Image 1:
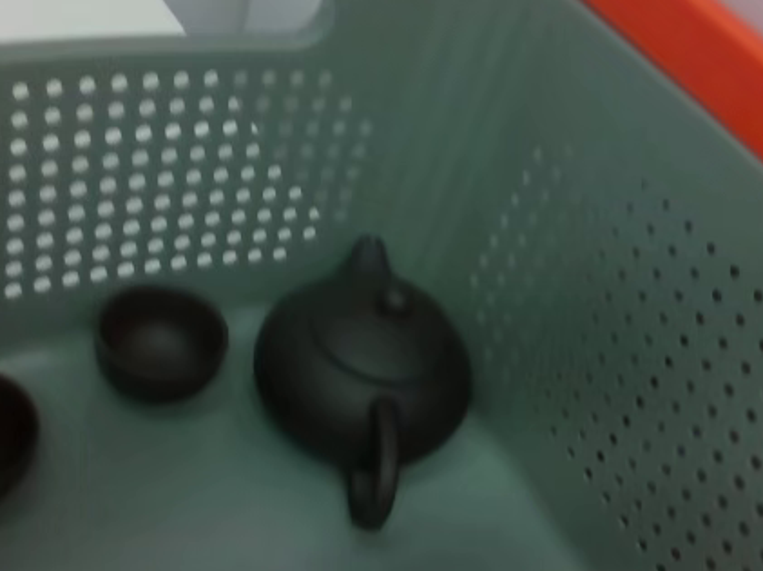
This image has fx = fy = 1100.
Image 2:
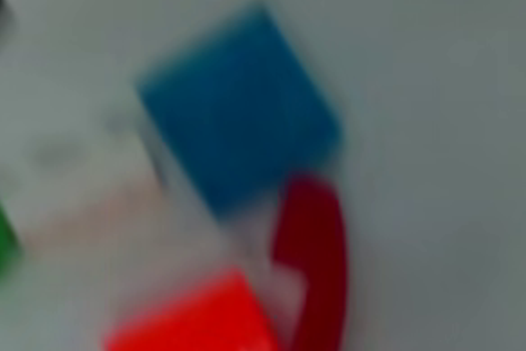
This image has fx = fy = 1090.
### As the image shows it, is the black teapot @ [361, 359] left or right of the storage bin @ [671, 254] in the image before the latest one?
left

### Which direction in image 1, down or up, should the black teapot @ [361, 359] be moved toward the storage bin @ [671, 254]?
up

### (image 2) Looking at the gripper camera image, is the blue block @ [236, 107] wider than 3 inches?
no

